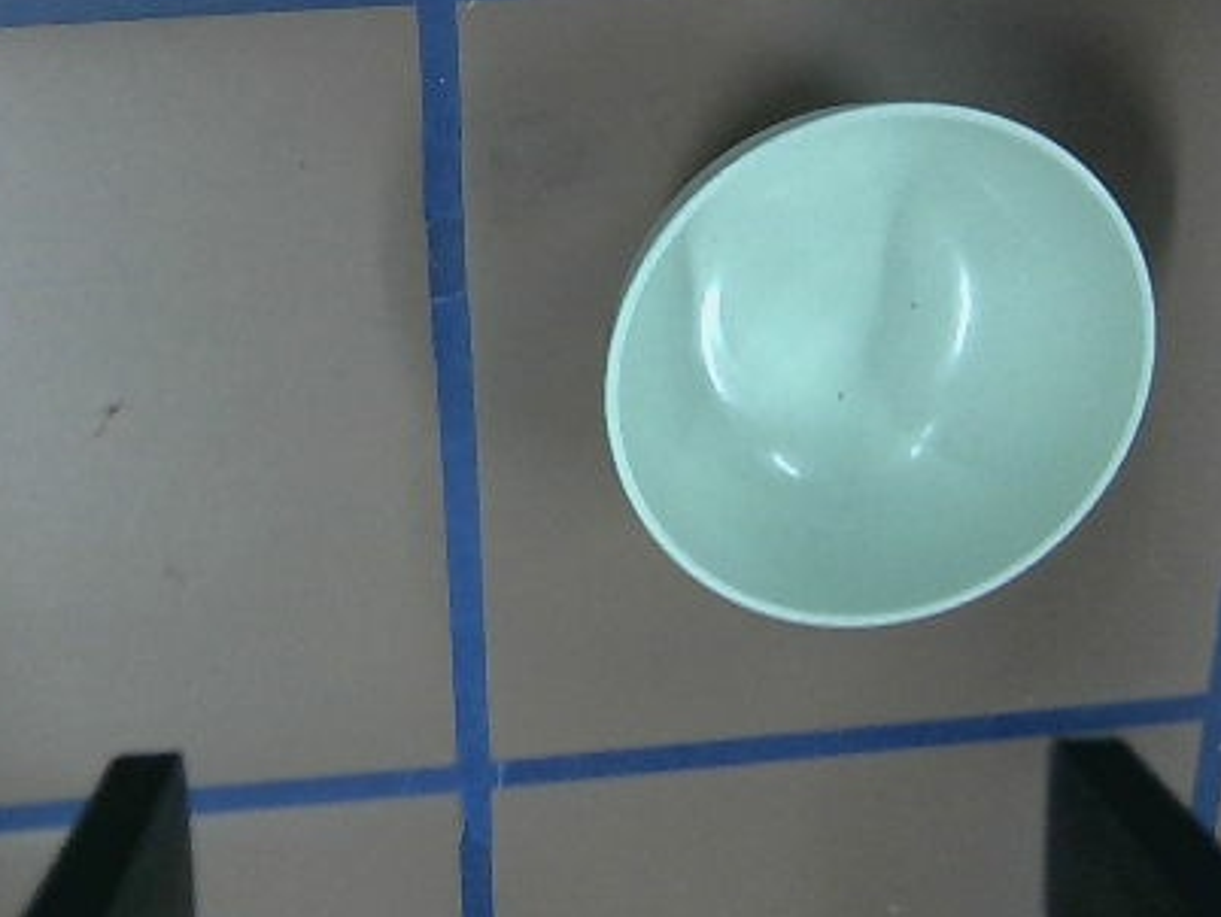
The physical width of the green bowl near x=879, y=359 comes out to 0.131 m.
